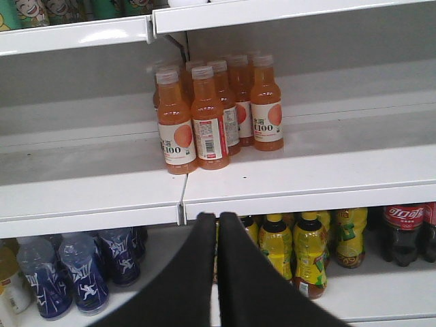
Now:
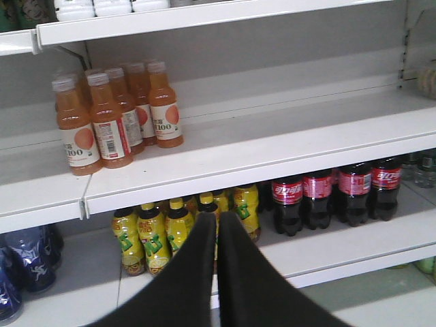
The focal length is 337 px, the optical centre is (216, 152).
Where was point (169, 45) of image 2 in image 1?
[276, 36]
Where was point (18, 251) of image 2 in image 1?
[108, 242]
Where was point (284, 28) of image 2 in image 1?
[416, 17]
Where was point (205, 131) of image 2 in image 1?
[308, 135]
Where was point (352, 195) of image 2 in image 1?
out of view
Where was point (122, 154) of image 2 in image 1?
[220, 156]
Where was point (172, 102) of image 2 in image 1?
[277, 101]
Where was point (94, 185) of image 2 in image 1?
[190, 187]
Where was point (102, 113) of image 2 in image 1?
[203, 109]
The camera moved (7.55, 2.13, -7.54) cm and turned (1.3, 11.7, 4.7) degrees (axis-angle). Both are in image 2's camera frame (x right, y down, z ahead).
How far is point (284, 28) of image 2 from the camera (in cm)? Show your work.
In image 1: (416, 17)
Lens distortion: small
Without the rotation = (416, 17) rotated by (-1.3, -11.7, -4.7) degrees = (321, 25)
Disparity in x = 321 - 284 = 37 px
Pixels from centre = 321 - 216 = 105 px
Depth = (focal length * move right - pixels from centre * move ahead) / disparity = (337 * 7.55 - 105 * (-7.54)) / 37 = (2544.35 - (-791.7)) / 37 = 3336.05 / 37 = 90.2 cm
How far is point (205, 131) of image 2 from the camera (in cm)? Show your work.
In image 1: (308, 135)
Lens distortion: small
Without the rotation = (308, 135) rotated by (-1.3, -11.7, -4.7) degrees = (236, 139)
Disparity in x = 236 - 205 = 31 px
Pixels from centre = 236 - 216 = 20 px
Depth = (focal length * move right - pixels from centre * move ahead) / disparity = (337 * 7.55 - 20 * (-7.54)) / 31 = (2544.35 - (-150.8)) / 31 = 2695.15 / 31 = 86.9 cm
